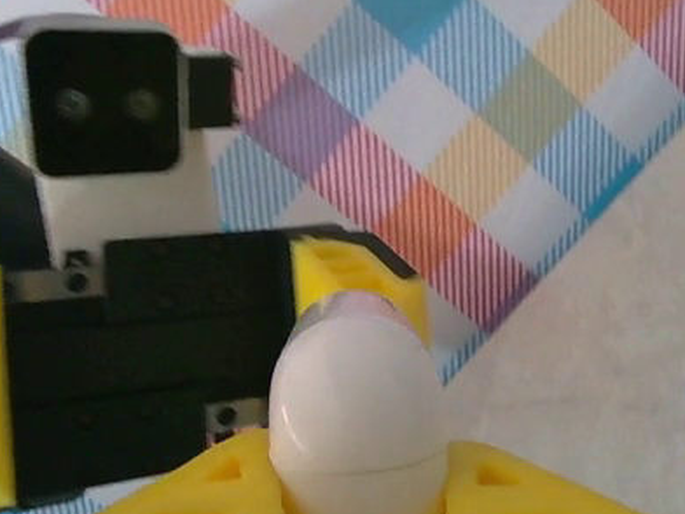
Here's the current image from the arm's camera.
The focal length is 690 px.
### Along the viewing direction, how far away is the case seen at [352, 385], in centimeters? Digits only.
7.9

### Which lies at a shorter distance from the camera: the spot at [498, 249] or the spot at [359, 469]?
spot at [359, 469]

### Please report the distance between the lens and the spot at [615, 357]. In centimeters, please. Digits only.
56.0

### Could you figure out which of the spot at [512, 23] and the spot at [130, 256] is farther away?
spot at [512, 23]

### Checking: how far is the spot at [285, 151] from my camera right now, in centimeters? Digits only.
71.6

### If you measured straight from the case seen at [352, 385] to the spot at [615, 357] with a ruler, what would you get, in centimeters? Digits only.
53.4

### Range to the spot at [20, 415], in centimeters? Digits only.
18.6

